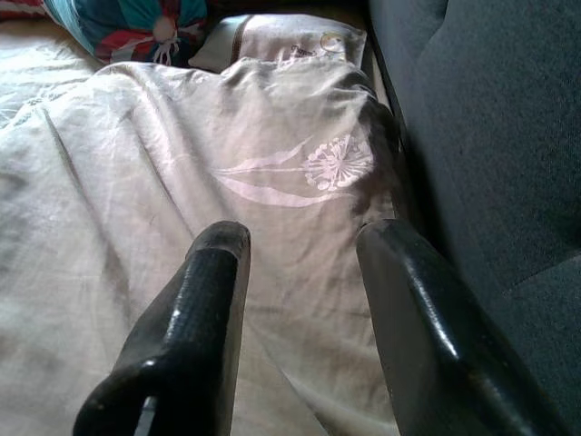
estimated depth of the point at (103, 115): 0.367 m
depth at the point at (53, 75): 0.631 m
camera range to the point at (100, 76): 0.420 m
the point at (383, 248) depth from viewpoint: 0.082 m
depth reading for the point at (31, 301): 0.232 m
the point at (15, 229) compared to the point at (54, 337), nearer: The point at (54, 337)
